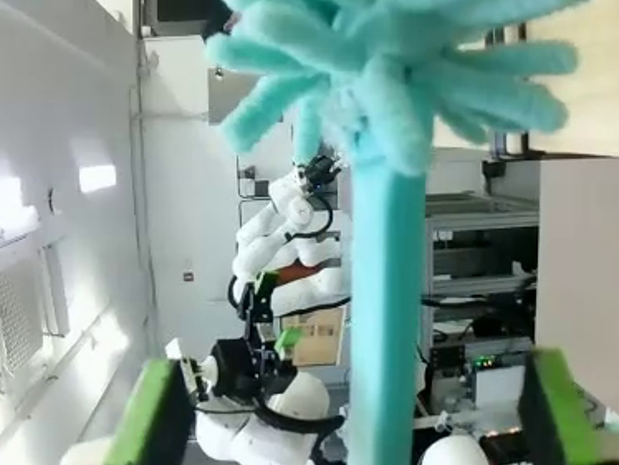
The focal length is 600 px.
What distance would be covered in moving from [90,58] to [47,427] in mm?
2709

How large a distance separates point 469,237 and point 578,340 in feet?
5.159

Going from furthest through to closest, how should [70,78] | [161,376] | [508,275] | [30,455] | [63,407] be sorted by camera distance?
1. [70,78]
2. [63,407]
3. [30,455]
4. [508,275]
5. [161,376]

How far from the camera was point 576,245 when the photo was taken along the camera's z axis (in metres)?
0.883

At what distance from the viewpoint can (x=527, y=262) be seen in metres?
2.313

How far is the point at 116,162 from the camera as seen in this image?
4823 millimetres

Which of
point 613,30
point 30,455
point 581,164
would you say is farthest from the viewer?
point 30,455

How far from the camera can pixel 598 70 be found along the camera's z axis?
0.865ft

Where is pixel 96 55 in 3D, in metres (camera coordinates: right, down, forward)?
(-1.679, -1.379, 4.340)

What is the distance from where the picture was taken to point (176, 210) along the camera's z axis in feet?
18.056

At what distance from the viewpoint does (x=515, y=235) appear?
2.352m

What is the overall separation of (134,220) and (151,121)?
93.6 cm

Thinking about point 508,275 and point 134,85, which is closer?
point 508,275

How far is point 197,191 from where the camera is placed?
5494 mm

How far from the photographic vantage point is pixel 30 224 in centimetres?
303.9

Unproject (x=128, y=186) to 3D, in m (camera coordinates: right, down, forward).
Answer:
(-1.655, -0.417, 5.259)

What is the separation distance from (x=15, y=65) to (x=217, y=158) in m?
2.692

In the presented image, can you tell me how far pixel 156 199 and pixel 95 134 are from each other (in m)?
1.261

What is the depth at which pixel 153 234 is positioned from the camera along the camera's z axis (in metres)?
5.520

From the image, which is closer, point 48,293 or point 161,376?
point 161,376

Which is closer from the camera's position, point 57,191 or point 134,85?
point 57,191

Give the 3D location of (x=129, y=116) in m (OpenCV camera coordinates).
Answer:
(-1.656, -1.057, 5.242)

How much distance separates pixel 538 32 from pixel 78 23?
4.222 m
